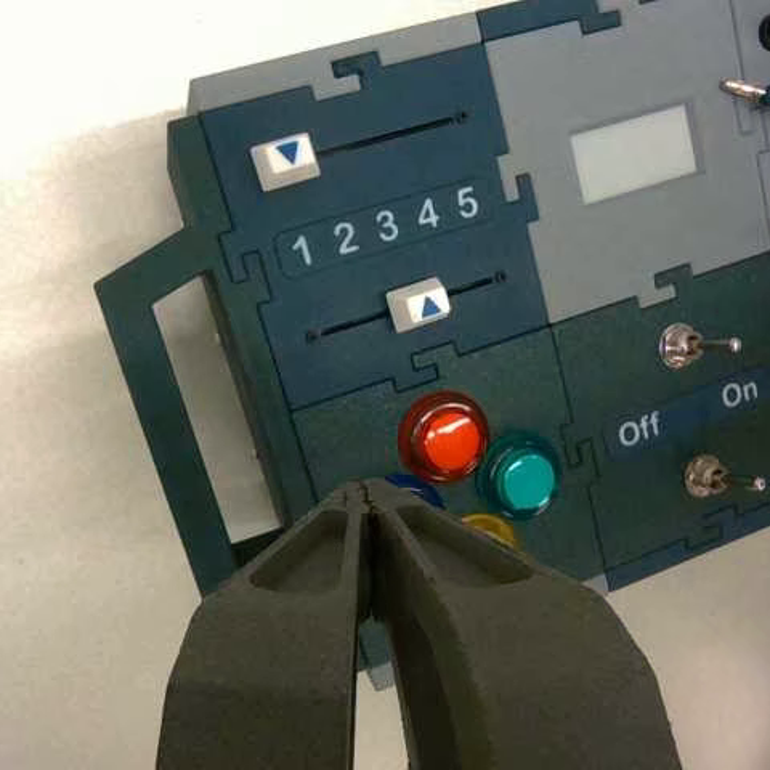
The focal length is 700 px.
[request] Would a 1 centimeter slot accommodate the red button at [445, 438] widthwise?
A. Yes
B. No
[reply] B
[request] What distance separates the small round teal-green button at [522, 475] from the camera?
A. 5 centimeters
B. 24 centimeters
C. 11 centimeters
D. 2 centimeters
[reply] B
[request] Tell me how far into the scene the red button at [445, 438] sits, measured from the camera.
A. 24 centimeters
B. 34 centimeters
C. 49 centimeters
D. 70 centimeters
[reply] A
